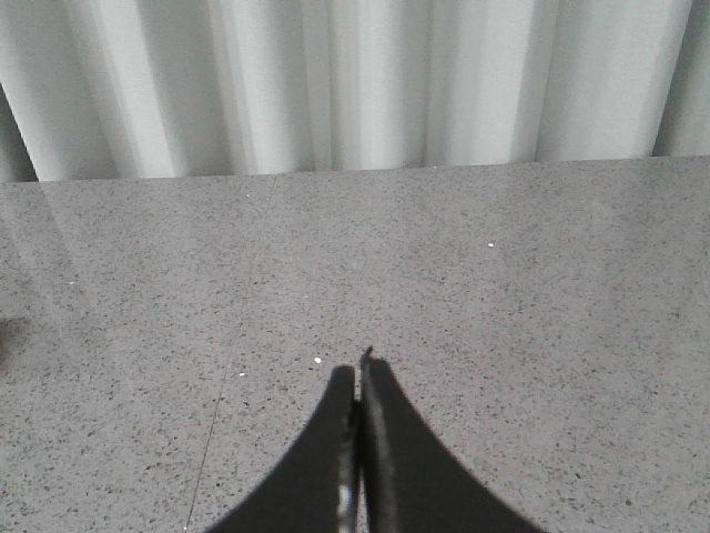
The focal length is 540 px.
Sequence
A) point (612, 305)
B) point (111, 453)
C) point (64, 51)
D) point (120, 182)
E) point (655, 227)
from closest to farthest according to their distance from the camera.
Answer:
point (111, 453), point (612, 305), point (655, 227), point (64, 51), point (120, 182)

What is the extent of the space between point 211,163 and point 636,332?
482mm

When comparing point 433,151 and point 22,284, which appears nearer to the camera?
point 22,284

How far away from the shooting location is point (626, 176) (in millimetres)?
609

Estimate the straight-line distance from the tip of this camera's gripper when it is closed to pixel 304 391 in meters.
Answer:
0.262

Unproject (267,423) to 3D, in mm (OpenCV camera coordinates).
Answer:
(-53, 108, 349)

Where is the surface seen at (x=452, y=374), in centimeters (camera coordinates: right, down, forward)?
(6.9, 8.3, 37.7)

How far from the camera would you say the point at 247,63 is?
0.588 meters

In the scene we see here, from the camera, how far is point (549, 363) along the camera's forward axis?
38.3 cm

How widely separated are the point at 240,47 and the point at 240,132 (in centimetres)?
9.9

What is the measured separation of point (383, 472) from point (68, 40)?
647 mm

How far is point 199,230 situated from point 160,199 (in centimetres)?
8.8

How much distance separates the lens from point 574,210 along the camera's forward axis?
552 millimetres

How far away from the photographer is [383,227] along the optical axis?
0.540m

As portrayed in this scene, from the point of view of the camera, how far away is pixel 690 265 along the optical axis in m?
0.470

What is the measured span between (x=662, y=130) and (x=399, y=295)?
17.55 inches

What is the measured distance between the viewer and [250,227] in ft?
1.792

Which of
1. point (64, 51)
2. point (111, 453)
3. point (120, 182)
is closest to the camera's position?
point (111, 453)

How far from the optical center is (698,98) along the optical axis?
2.100 ft

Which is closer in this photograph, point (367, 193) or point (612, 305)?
point (612, 305)

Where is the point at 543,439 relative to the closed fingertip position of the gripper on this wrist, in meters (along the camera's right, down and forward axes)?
(0.113, 0.080, 0.216)

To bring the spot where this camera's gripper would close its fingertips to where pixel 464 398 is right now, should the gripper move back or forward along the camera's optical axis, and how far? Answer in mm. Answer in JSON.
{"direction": "forward", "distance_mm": 244}

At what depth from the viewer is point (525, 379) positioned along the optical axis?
0.372 metres

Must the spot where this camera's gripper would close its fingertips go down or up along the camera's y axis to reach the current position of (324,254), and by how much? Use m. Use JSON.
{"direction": "up", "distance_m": 0.031}

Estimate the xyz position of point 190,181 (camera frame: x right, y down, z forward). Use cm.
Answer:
(-18.7, -8.3, 63.5)

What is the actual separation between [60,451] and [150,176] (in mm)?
387

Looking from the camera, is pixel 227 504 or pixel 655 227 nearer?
pixel 227 504
